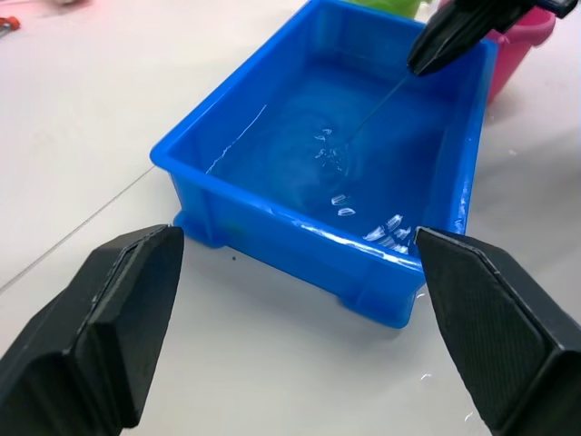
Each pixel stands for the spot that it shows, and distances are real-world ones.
Input: Pixel (250, 282) from pixel (344, 155), distance? Reply in plain English.
Output: About 149 mm, straight-line.
Input: Pixel (158, 341) from pixel (197, 179), distance? Reply in plain English.
Output: About 142 mm, straight-line.
Input: Pixel (225, 104) from pixel (450, 329), distance? Reply in plain English.
Output: About 242 mm, straight-line.
Input: I want the depth gap: how far behind pixel (197, 179) is pixel (48, 248)? Reply in plain English.
Output: 72 mm, approximately.
Input: Would you say pixel (250, 282) lies more than 560 mm from where the camera is?
Output: No.
Input: Tell me the distance from the camera to pixel (344, 155). Reply in plain English.
Output: The depth is 333 mm.
Input: Under 180 mm from the camera, pixel (450, 329)?
Output: Yes.
